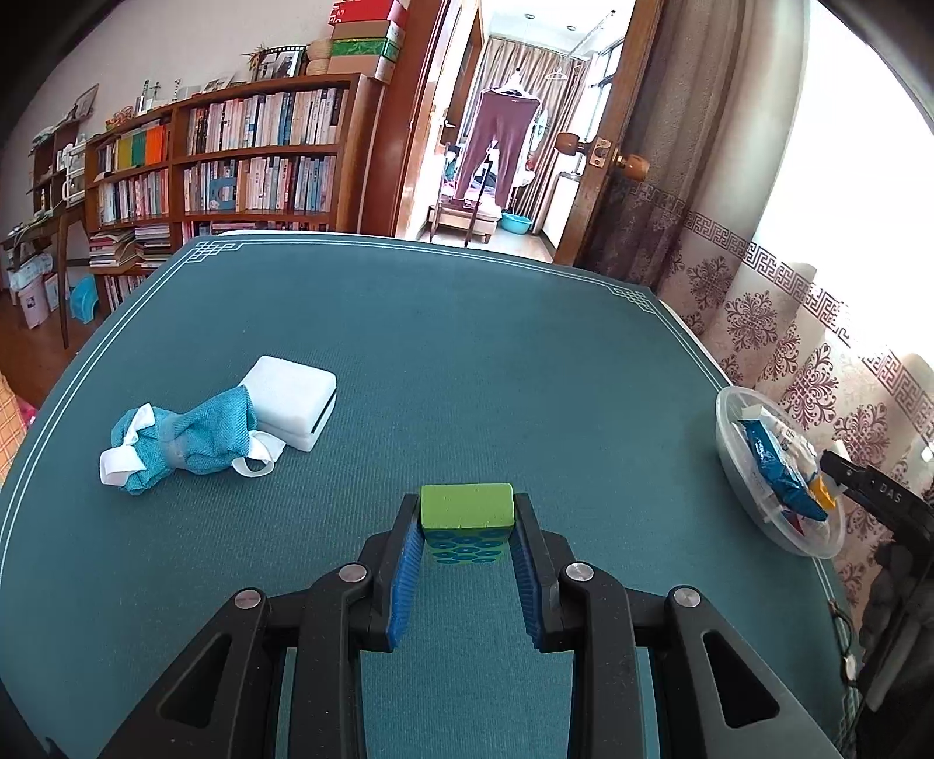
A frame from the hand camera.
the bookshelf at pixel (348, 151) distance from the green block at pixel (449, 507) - 1.20 m
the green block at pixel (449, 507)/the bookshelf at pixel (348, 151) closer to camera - The green block
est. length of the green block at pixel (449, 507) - 0.03 m
